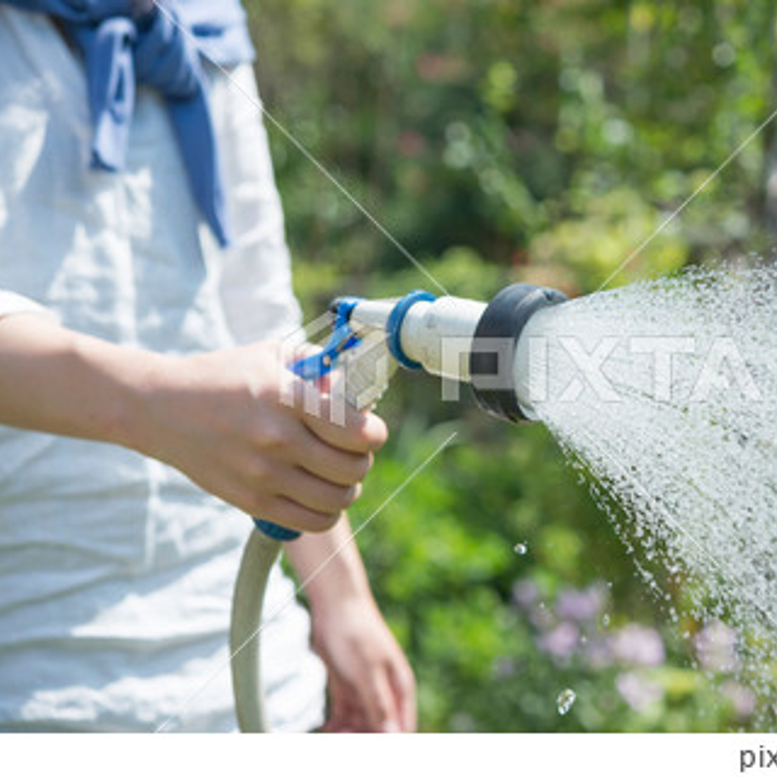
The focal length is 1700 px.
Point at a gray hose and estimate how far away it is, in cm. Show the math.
Location: (251, 632)
Endpoints: (246, 732), (256, 530)
Apparent span = √((256 − 246)² + (732 − 530)²) = 202 px
True span ≈ 13.3 cm
Depth = focal length × true span ÷ apparent span = 1700 × 13.3 ÷ 202 = 111.9 cm
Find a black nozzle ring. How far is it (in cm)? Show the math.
Location: (503, 346)
Endpoints: (486, 411), (523, 285)
Apparent span = √((523 − 486)² + (411 − 285)²) = 131 px
True span ≈ 7.3 cm
Depth = focal length × true span ÷ apparent span = 1700 × 7.3 ÷ 131 = 94.7 cm
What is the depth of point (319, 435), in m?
0.97
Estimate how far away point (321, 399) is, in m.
0.98
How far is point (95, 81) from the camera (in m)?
1.12
